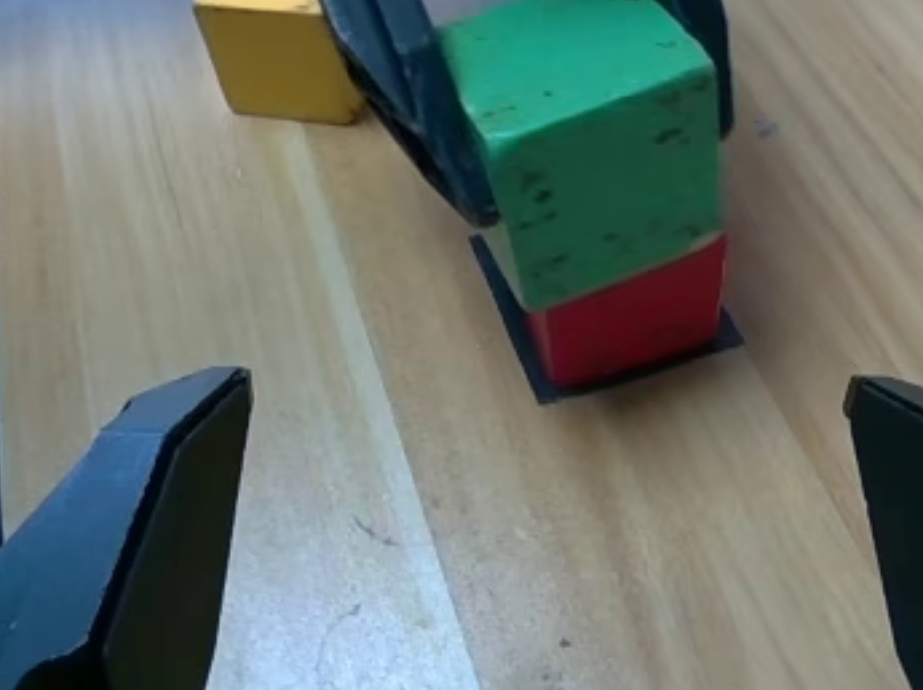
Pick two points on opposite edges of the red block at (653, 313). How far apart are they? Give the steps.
True span: about 4.2 cm
Edges: (540, 361), (720, 286)
Span in pixels = sqrt((720 - 540)^2 + (361 - 286)^2) = 195 px
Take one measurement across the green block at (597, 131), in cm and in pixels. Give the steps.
True span: about 4.1 cm
Edges: (487, 164), (715, 96)
Span in pixels = sqrt((715 - 487)^2 + (164 - 96)^2) = 238 px
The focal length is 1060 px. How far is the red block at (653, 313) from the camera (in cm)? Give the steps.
Distance from the camera = focal length * true span / span in pixels = 1060 * 4.2 / 195 = 22.8 cm
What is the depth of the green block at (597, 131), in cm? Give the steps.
Distance from the camera = focal length * true span / span in pixels = 1060 * 4.1 / 238 = 18.3 cm
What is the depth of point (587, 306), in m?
0.220
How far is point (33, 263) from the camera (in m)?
0.289
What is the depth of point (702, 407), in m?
0.235
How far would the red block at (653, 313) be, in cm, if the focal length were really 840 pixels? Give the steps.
Distance from the camera = focal length * true span / span in pixels = 840 * 4.2 / 195 = 18.1 cm
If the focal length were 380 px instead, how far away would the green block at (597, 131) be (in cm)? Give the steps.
Distance from the camera = focal length * true span / span in pixels = 380 * 4.1 / 238 = 6.5 cm
